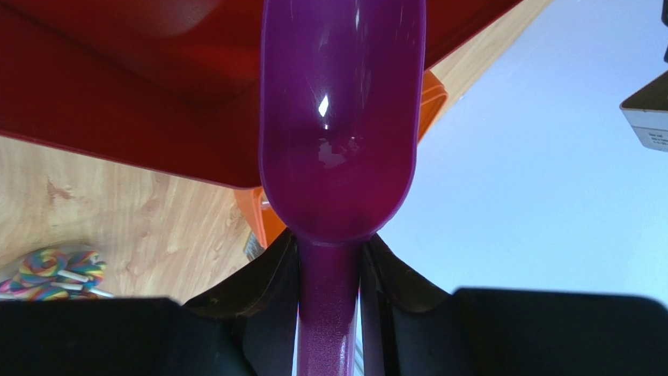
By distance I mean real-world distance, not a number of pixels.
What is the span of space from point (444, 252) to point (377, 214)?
0.558 metres

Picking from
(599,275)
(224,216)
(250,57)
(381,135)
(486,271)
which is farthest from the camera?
(486,271)

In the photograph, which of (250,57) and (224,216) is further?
(224,216)

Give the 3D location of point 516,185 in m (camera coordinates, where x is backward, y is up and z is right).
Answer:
(-0.504, 0.003, 0.264)

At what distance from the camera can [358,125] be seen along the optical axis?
10.2 centimetres

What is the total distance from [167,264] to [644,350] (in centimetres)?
44.3

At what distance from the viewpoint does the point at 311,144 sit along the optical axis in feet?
0.337

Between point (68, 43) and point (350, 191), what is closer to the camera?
point (350, 191)

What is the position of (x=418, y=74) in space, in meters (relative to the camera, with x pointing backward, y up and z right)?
(-0.097, 0.032, 0.023)

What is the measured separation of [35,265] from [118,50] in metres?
0.176

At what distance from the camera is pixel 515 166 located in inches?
19.58

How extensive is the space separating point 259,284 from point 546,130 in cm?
49.2

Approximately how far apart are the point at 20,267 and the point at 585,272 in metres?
0.609

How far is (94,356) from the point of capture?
3.0 cm

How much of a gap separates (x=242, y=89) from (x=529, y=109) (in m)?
0.407

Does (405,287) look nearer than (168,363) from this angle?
No

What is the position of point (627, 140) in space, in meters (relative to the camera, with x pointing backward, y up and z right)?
(-0.406, 0.056, 0.342)

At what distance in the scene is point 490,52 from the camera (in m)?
0.440

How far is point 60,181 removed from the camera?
199 millimetres

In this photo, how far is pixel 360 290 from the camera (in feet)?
0.411

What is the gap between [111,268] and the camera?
32.9 cm

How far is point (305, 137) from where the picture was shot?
0.335ft

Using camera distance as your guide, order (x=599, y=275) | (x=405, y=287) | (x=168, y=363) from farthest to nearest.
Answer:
(x=599, y=275), (x=405, y=287), (x=168, y=363)
